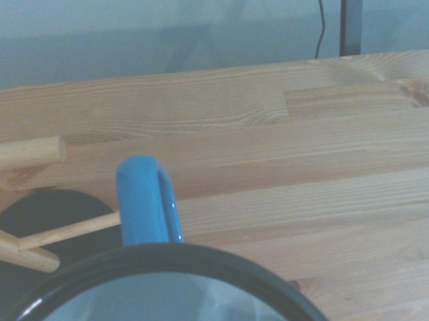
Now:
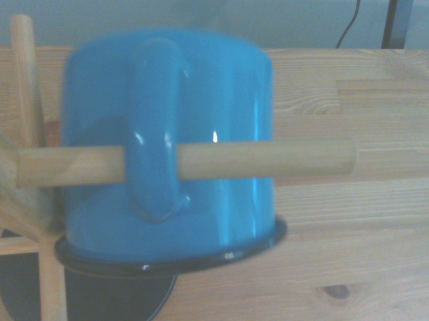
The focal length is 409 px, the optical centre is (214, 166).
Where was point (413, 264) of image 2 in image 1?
[364, 257]
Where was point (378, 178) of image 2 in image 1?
[327, 178]
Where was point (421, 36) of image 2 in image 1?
[408, 37]
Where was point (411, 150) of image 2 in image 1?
[359, 150]
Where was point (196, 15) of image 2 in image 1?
[181, 42]
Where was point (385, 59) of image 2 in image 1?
[332, 67]
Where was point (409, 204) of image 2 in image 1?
[358, 200]
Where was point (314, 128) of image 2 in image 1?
[264, 137]
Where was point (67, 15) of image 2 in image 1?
[63, 55]
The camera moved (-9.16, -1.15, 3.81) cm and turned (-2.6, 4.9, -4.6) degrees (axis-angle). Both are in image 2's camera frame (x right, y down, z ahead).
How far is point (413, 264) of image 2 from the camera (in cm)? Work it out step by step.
Same point in image 1: (364, 257)
Lens distortion: small
With the camera's turn undone = (364, 257) rotated by (2.6, -4.9, 4.6) degrees = (318, 246)
Shift in x = 318 − 413 = -95 px
Pixels from centre = 318 − 214 = 104 px
Depth = (focal length × move right − pixels from centre × move ahead) / shift = (409 × (-9.16) − 104 × 3.81) / (-95) = (-3746.44 − 396.24) / (-95) = -4142.68 / (-95) = 43.6 cm
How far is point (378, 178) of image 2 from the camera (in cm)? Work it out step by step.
Same point in image 1: (327, 178)
Lens distortion: small
With the camera's turn undone = (327, 178) rotated by (2.6, -4.9, 4.6) degrees = (290, 167)
Shift in x = 290 − 378 = -88 px
Pixels from centre = 290 − 214 = 76 px
Depth = (focal length × move right − pixels from centre × move ahead) / shift = (409 × (-9.16) − 76 × 3.81) / (-88) = (-3746.44 − 289.56) / (-88) = -4036 / (-88) = 45.9 cm
